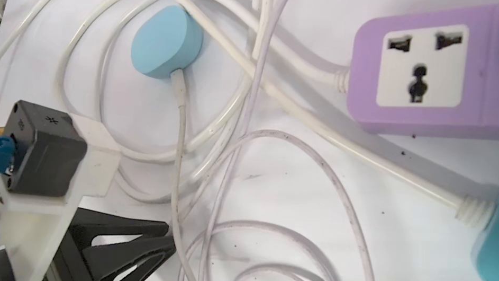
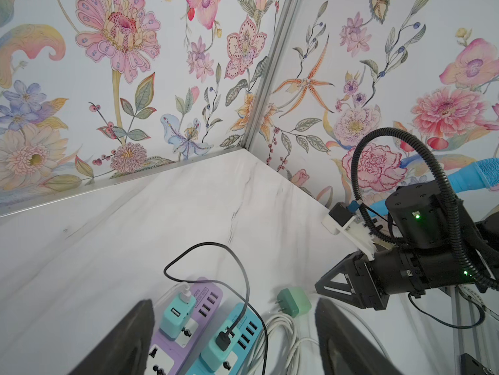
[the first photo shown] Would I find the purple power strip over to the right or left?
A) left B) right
B
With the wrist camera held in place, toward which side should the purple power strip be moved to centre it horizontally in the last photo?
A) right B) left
A
